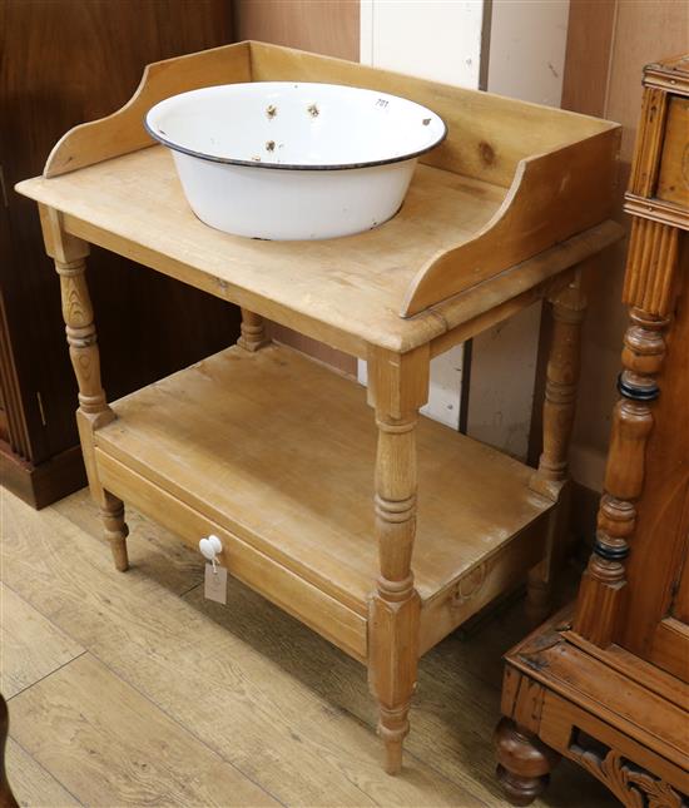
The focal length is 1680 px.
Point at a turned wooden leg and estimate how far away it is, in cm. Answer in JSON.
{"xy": [395, 543], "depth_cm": 231.3}
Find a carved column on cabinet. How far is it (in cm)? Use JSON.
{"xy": [630, 425], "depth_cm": 219.8}
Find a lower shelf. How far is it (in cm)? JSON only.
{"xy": [317, 489], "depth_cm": 262.5}
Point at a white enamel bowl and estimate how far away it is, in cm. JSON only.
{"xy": [293, 154], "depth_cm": 263.4}
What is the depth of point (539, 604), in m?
2.79
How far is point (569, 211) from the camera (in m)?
2.33
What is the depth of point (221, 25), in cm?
300.5
